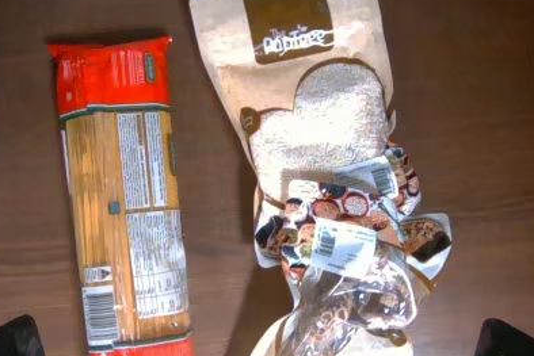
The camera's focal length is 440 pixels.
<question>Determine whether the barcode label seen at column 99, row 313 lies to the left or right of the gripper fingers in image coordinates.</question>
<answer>Left</answer>
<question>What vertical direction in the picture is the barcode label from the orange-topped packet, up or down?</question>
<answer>Down</answer>
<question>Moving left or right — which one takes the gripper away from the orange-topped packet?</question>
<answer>Right</answer>
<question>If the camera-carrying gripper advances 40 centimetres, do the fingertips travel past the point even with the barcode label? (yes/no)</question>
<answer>Yes</answer>
